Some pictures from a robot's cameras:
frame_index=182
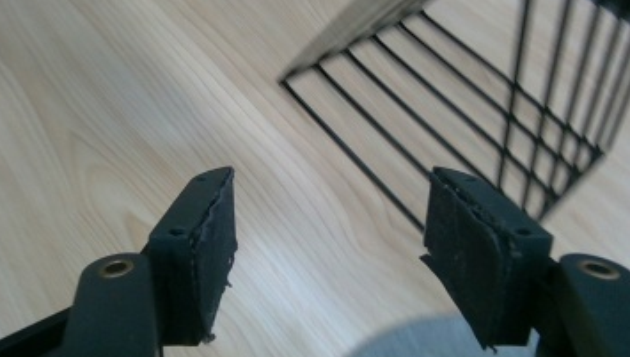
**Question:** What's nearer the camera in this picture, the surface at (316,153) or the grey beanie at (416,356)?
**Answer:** the grey beanie at (416,356)

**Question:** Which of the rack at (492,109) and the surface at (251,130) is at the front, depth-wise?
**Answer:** the surface at (251,130)

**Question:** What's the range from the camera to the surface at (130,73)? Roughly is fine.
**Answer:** around 27 cm

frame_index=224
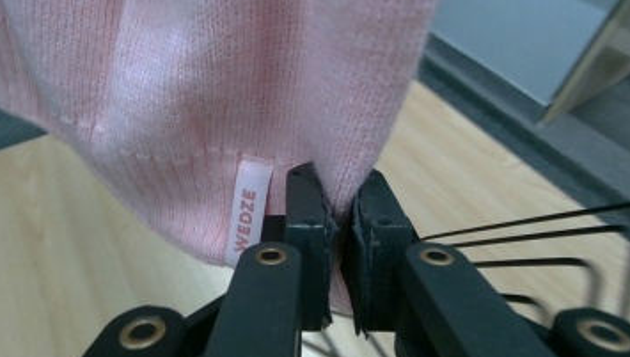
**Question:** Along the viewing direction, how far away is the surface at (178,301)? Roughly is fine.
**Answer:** around 32 cm

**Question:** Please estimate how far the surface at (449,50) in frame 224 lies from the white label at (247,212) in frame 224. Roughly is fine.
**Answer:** around 160 cm

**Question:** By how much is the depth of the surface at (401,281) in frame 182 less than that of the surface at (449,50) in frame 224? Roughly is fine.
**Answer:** 132 cm

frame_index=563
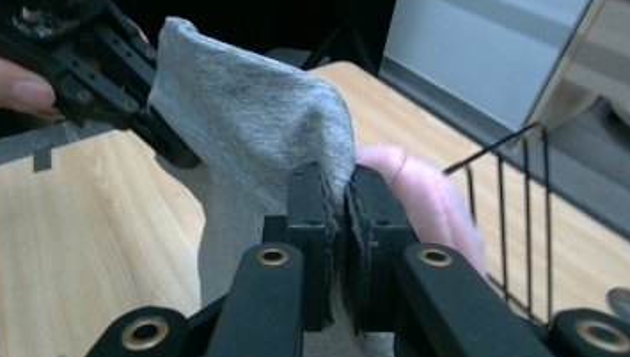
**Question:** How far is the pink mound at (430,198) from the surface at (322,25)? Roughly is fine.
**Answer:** around 181 cm

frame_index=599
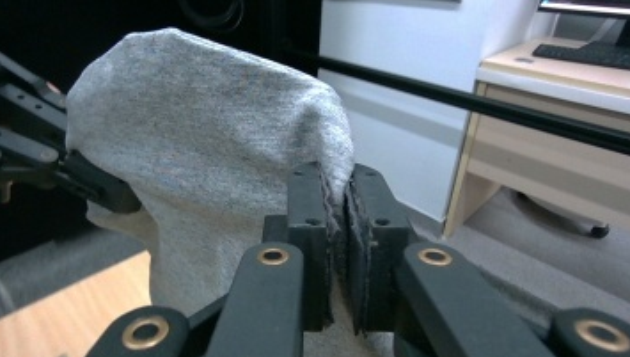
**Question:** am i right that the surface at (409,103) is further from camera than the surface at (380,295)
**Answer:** yes

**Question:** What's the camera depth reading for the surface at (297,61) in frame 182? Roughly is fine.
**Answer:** around 30 cm

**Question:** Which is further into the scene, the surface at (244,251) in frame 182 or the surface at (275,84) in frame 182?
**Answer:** the surface at (275,84) in frame 182

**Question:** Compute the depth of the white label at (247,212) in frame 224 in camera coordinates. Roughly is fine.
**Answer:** around 14 cm

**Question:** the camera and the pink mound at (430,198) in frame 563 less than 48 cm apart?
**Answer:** yes

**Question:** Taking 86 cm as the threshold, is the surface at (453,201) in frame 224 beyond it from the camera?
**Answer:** no

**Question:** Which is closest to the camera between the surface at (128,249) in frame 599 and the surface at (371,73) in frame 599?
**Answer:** the surface at (371,73) in frame 599

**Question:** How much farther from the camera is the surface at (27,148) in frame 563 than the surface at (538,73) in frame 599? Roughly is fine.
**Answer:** 21 cm

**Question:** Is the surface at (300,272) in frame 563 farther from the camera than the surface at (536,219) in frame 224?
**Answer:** no

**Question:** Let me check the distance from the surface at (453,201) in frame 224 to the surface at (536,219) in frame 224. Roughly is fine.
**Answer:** around 8 cm

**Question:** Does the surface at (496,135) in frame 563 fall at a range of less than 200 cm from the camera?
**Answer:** yes

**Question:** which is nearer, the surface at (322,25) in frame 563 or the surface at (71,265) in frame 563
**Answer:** the surface at (71,265) in frame 563

